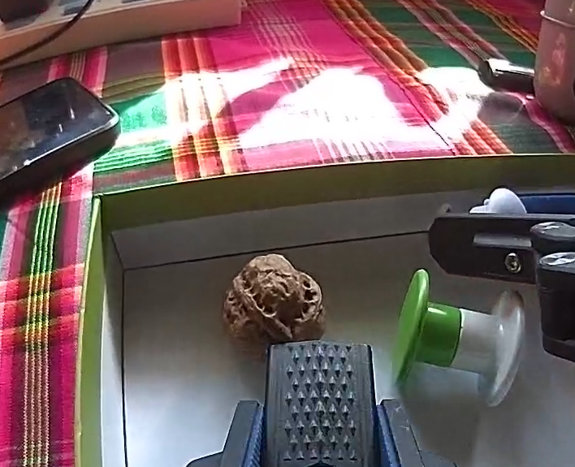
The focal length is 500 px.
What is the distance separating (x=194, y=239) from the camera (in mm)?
165

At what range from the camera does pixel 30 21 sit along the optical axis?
29.0 cm

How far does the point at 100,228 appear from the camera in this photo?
5.61 inches

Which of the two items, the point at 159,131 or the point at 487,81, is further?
the point at 487,81

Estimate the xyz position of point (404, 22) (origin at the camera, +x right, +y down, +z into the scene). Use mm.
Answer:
(85, -161, 348)

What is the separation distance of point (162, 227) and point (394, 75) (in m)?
0.181

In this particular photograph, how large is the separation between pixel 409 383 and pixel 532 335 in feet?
0.163

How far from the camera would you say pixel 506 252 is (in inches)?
4.75

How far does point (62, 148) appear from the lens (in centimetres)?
20.6

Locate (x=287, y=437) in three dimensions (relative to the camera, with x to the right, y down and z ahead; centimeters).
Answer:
(0.0, 4.5, 10.5)

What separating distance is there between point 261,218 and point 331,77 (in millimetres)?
138

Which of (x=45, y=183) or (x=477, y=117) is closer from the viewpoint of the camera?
(x=45, y=183)

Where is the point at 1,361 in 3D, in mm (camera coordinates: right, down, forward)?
(-96, 40, 143)

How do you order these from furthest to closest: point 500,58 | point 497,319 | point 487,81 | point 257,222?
point 500,58 > point 487,81 > point 257,222 > point 497,319

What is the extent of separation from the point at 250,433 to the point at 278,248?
82 millimetres

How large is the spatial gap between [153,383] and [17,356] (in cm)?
5.1

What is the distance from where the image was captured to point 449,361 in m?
0.124

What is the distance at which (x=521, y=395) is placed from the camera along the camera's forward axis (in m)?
0.137

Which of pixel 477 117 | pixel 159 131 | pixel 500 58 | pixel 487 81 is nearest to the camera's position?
pixel 159 131

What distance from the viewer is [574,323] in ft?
0.240

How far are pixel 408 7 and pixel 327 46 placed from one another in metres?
0.121

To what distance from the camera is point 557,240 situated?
0.316ft
